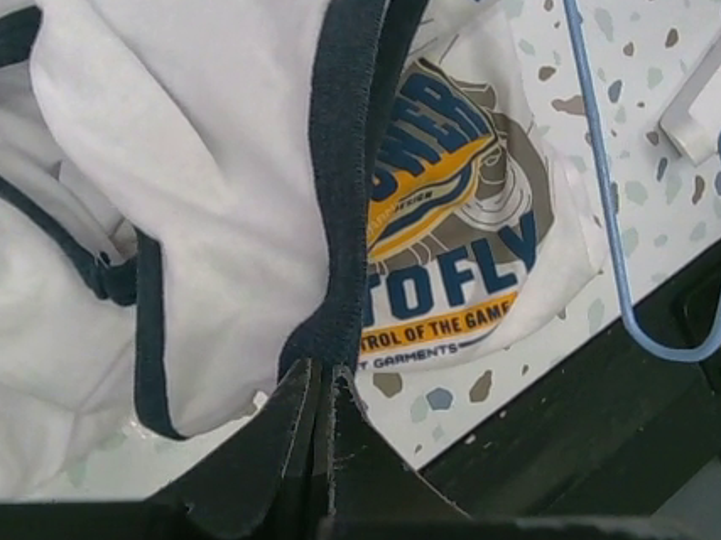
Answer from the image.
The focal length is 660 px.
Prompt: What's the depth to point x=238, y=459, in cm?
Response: 8.8 centimetres

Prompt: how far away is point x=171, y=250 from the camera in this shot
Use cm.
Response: 17.0 centimetres

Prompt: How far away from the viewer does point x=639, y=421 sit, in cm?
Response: 39.0 centimetres

